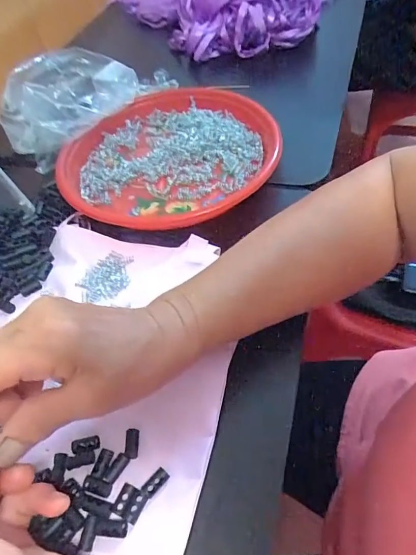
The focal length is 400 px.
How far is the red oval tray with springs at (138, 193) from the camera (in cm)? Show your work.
Edge pixels: (80, 213), (262, 106)
Actual span ≈ 23.3 cm
Apparent span = √((262 − 80)² + (213 − 106)²) = 211 px
Distance from the camera = focal length × actual span / apparent span = 400 × 23.3 / 211 = 44.2 cm
